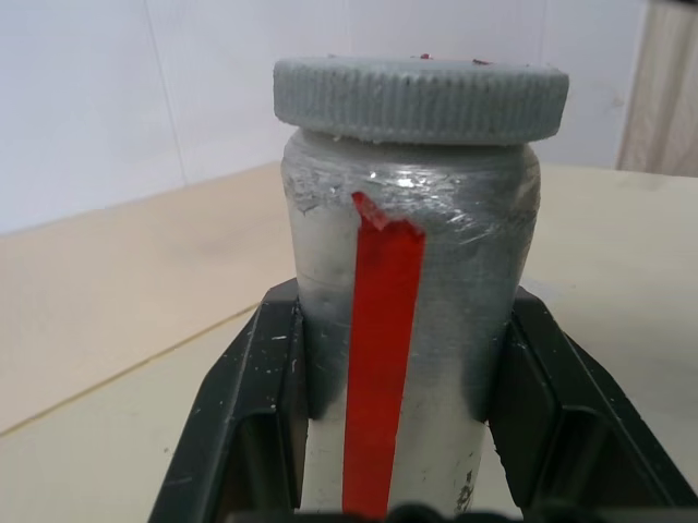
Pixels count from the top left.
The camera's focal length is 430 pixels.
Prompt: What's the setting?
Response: It looks like an indoor spot with a plain cream-colored surface in front of a white wall.

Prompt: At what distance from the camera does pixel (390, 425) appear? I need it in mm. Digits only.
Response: 73

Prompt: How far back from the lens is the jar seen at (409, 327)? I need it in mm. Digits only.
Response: 64

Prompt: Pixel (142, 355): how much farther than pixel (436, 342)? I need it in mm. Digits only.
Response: 212

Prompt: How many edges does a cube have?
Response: A cube has twelve edges.

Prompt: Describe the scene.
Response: A pale, worn container with a ridged grey cap is held between two black gripper jaws. A strip of red tape runs down its front, and shiny clear wrapping seems to cover part of it. Behind it are a cream-colored surface and a white wall.

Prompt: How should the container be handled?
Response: Grip it firmly by the sides of its body and keep it upright, in case the cap is loose.

